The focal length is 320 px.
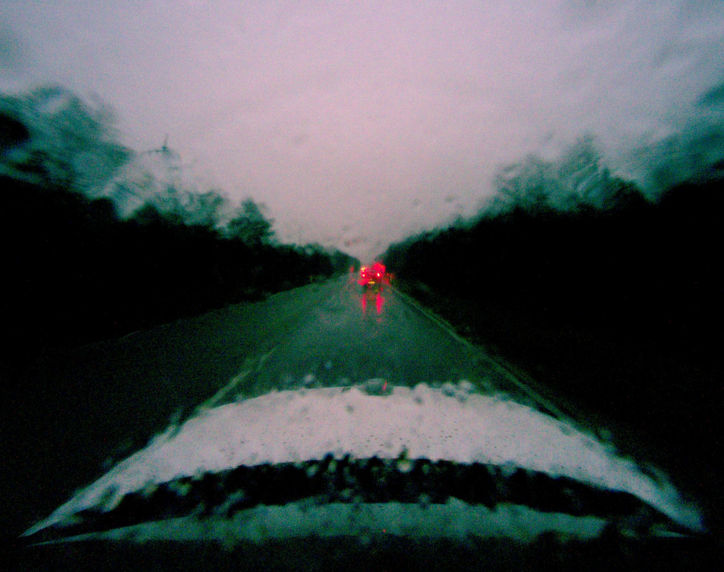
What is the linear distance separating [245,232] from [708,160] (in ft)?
99.8

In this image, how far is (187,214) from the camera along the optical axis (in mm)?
23104

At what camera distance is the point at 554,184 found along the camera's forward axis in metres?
18.1

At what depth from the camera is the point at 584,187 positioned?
1901cm

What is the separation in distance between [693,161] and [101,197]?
20.4 metres

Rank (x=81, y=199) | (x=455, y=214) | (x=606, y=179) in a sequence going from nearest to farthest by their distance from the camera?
(x=81, y=199) < (x=606, y=179) < (x=455, y=214)

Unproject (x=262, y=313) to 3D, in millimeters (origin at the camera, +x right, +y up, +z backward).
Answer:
(-3582, -950, -11423)

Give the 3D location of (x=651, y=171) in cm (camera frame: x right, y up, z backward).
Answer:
(1000, 390, -1068)

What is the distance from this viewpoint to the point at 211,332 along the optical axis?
25.9ft

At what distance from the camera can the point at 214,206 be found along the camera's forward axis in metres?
25.5

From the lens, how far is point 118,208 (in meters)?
13.5

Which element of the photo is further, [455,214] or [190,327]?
[455,214]

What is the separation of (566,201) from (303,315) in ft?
53.1

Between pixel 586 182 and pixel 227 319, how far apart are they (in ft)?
70.6

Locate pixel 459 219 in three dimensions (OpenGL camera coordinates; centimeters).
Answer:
(913, 623, -2935)

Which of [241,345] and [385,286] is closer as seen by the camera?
[241,345]

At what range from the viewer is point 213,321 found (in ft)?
31.0

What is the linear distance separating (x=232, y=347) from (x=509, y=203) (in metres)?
18.1

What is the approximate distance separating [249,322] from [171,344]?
8.98 ft

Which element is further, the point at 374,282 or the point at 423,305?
the point at 374,282

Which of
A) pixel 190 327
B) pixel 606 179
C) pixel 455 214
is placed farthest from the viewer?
pixel 455 214

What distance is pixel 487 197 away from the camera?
19.3 metres

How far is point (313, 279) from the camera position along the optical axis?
36715mm
